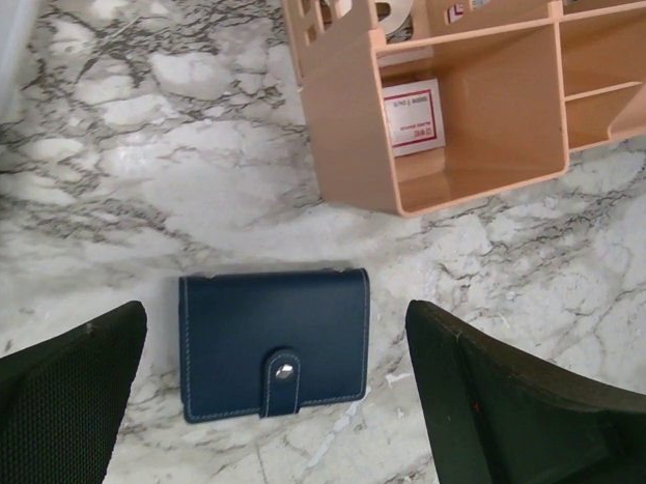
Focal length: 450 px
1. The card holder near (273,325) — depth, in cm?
It's about 23.9 cm away.
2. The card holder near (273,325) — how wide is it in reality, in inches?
That'd be about 4.0 in.
